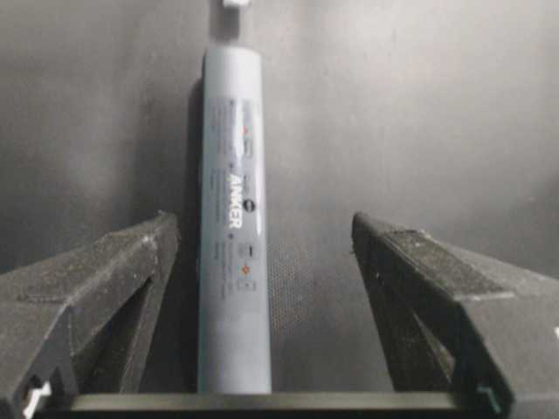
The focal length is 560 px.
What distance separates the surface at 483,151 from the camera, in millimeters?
256 mm
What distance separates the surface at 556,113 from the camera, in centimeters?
26.6 cm
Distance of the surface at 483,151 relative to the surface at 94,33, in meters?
0.183 m
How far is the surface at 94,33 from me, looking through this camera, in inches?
9.6 in
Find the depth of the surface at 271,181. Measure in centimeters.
23.7 cm
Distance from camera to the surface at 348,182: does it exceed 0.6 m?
no
